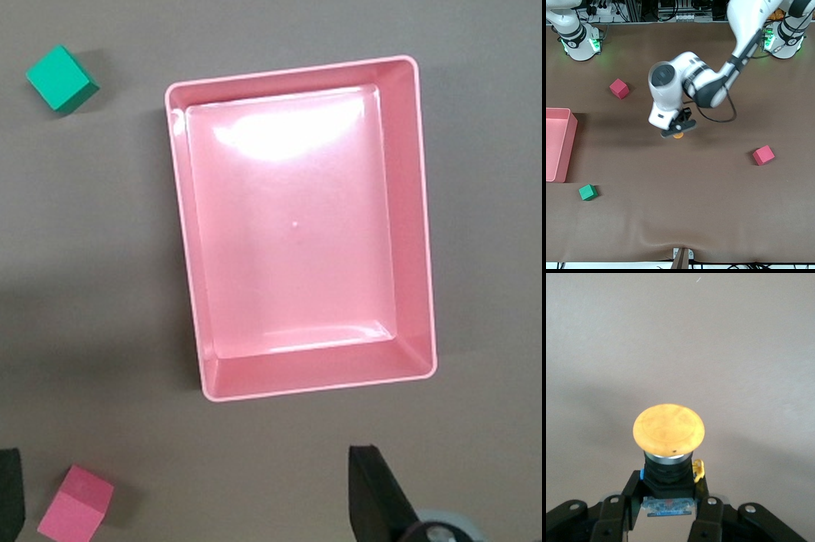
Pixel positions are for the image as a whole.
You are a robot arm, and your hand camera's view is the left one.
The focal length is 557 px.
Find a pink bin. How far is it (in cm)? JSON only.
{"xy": [415, 222], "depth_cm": 56.6}
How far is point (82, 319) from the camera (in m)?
0.661
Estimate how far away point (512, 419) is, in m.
0.670
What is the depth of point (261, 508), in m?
0.694
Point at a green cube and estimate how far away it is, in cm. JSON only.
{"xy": [61, 79], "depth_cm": 56.9}
